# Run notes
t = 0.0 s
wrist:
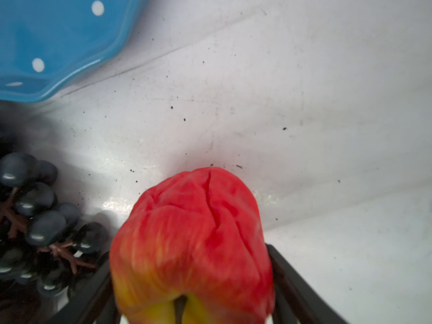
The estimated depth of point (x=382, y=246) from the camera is 14.1 cm.
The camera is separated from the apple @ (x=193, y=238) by 5.9 cm.
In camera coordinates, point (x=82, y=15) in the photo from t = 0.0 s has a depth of 9.0 cm.
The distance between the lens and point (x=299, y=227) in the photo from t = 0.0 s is 13.5 cm.
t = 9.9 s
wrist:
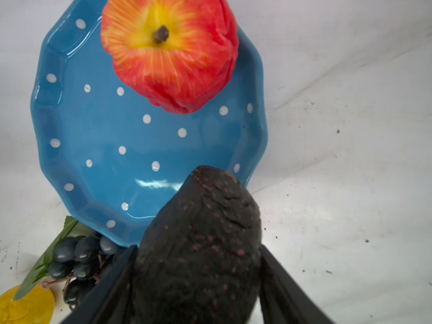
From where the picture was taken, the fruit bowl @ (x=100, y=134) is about 15.0 cm away.
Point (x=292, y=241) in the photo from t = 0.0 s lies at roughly 13.7 cm from the camera.
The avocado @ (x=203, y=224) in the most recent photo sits 6.9 cm from the camera.
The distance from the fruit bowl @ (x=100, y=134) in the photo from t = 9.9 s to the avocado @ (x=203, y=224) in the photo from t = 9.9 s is 13.5 cm.
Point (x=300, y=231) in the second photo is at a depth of 15.8 cm.
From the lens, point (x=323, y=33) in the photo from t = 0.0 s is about 11.0 cm away.
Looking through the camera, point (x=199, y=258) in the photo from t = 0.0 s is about 5.6 cm away.
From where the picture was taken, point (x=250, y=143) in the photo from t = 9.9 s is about 13.3 cm away.
